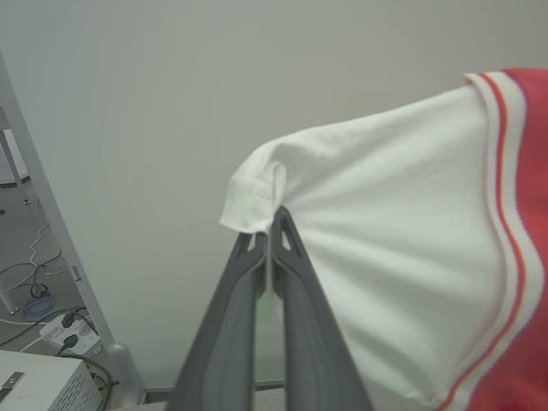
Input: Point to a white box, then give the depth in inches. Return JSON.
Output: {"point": [24, 383], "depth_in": 22}
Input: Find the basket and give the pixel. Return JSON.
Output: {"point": null}
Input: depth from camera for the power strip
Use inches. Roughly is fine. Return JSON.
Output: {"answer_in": 34}
